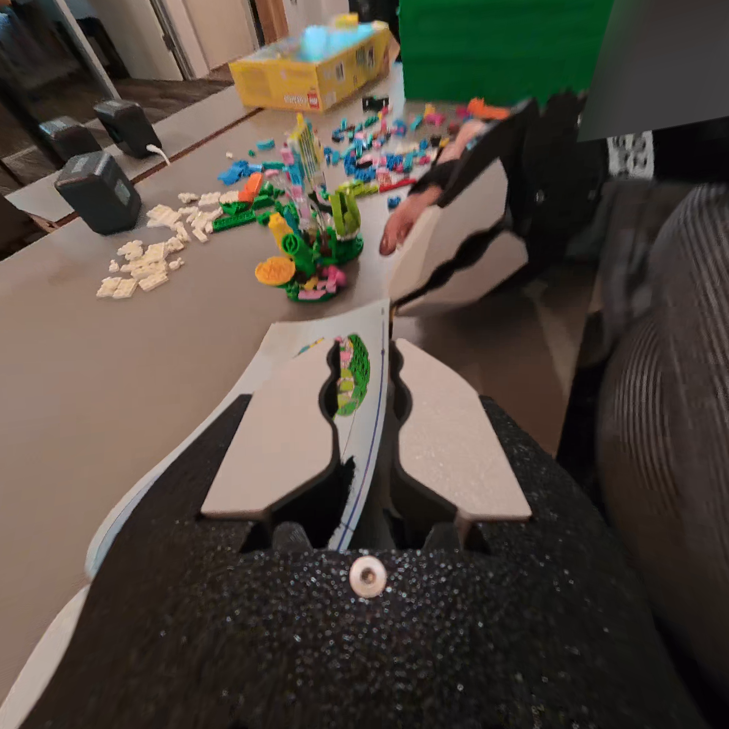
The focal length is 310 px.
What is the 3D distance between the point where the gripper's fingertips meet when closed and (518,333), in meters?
0.145

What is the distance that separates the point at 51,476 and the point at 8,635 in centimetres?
8.1

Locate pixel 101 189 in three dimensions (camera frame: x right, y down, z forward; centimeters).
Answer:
(-28.3, -18.8, 32.9)

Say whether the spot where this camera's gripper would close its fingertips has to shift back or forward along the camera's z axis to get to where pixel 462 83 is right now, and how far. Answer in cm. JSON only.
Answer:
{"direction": "forward", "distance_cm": 33.4}

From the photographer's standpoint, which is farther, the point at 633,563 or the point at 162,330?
the point at 162,330

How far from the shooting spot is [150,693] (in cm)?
3.8

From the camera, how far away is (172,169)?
0.454 meters

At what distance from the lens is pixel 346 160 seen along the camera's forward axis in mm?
408

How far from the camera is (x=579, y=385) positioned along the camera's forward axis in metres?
0.270

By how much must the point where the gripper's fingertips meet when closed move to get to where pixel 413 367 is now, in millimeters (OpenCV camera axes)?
(17, 11, -37)

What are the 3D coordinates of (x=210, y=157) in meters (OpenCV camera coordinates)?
(-0.234, -0.315, 0.466)

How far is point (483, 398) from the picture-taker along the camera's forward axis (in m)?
0.094

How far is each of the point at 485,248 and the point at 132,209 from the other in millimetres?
416

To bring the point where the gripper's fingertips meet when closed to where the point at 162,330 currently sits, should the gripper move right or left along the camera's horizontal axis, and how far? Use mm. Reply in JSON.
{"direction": "left", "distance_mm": 175}

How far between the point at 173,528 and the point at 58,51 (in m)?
4.796

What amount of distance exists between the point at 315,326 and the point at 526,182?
16.9 cm

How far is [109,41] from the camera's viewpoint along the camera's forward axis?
11.581 ft

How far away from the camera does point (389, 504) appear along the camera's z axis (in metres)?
0.171

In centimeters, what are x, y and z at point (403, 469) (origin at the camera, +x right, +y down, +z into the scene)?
(0.9, 2.5, 7.2)

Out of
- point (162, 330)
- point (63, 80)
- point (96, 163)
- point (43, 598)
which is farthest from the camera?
point (63, 80)

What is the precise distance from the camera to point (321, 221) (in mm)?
261

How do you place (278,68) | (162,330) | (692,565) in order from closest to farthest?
(692,565)
(162,330)
(278,68)

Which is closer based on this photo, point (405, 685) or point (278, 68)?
point (405, 685)

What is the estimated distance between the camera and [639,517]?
17.0 cm

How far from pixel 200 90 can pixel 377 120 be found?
408.1 cm

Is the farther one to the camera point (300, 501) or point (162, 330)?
point (162, 330)

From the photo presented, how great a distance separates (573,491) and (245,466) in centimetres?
7.4
